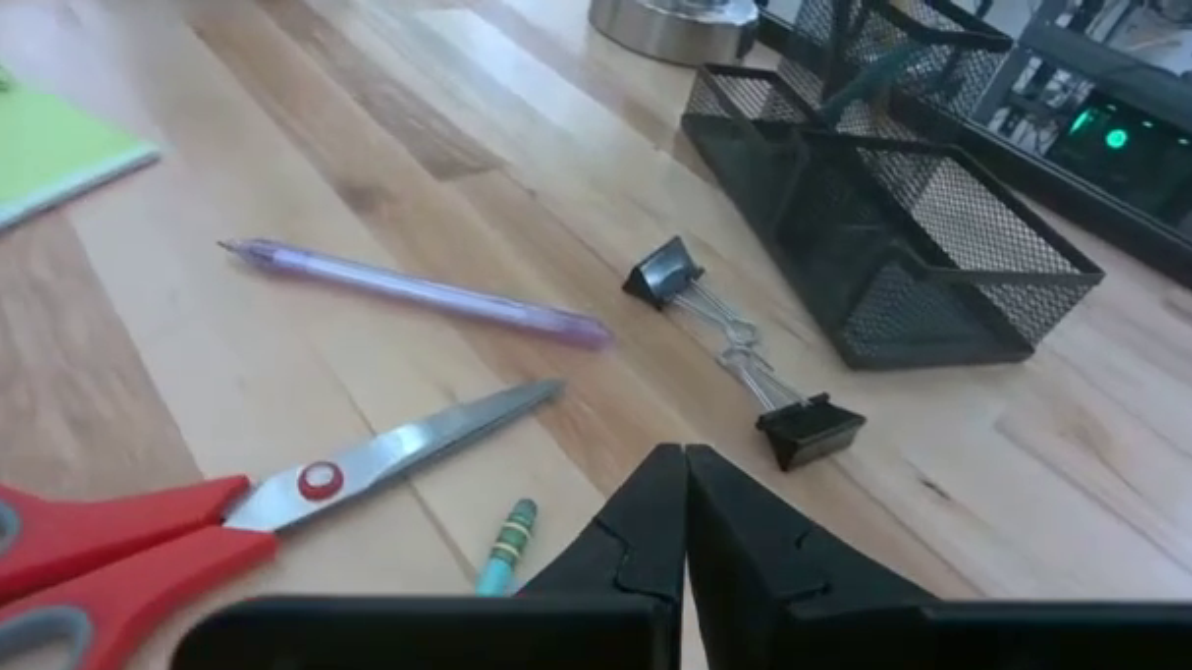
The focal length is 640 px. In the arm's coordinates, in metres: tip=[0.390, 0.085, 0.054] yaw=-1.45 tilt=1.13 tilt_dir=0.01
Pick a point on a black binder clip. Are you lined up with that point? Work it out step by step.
Black binder clip: at (810, 429)
Going straight down, the gripper lands at: (594, 630)
Offset right in the picture ≈ 0.071 m
Offset up in the picture ≈ 0.070 m
Picture right, in the arm's axes = (cos(yaw), sin(yaw)) = (cos(-1.45), sin(-1.45)) = (0.121, -0.993)
Picture up, in the arm's axes = (-sin(yaw), cos(yaw)) = (0.993, 0.121)
Move = offset right × picture right + offset up × picture up = 0.071 × (0.121, -0.993) + 0.070 × (0.993, 0.121) = (0.078, -0.062) m
New position = tip + move = (0.390, 0.085) + (0.078, -0.062) = (0.468, 0.023) m
Length of the move = √(0.078² + (-0.062)²) = 0.100 m
Lined up (within 0.02 m)? 0.100 ≥ 0.02, so no
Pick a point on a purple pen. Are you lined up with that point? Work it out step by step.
Purple pen: at (578, 331)
Going straight down, the gripper lands at: (594, 630)
Offset right in the picture ≈ -0.010 m
Offset up in the picture ≈ 0.106 m
Picture right, in the arm's axes = (cos(yaw), sin(yaw)) = (cos(-1.45), sin(-1.45)) = (0.121, -0.993)
Picture up, in the arm's axes = (-sin(yaw), cos(yaw)) = (0.993, 0.121)
Move = offset right × picture right + offset up × picture up = -0.010 × (0.121, -0.993) + 0.106 × (0.993, 0.121) = (0.104, 0.023) m
New position = tip + move = (0.390, 0.085) + (0.104, 0.023) = (0.494, 0.108) m
Length of the move = √(0.104² + 0.023²) = 0.107 m
Lined up (within 0.02 m)? 0.107 ≥ 0.02, so no
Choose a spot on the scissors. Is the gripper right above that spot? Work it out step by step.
Scissors: at (116, 558)
Going straight down, the gripper lands at: (594, 630)
Offset right in the picture ≈ -0.113 m
Offset up in the picture ≈ 0.004 m
Picture right, in the arm's axes = (cos(yaw), sin(yaw)) = (cos(-1.45), sin(-1.45)) = (0.121, -0.993)
Picture up, in the arm's axes = (-sin(yaw), cos(yaw)) = (0.993, 0.121)
Move = offset right × picture right + offset up × picture up = -0.113 × (0.121, -0.993) + 0.004 × (0.993, 0.121) = (-0.010, 0.113) m
New position = tip + move = (0.390, 0.085) + (-0.010, 0.113) = (0.380, 0.198) m
Length of the move = √((-0.010)² + 0.113²) = 0.113 m
Lined up (within 0.02 m)? 0.113 ≥ 0.02, so no
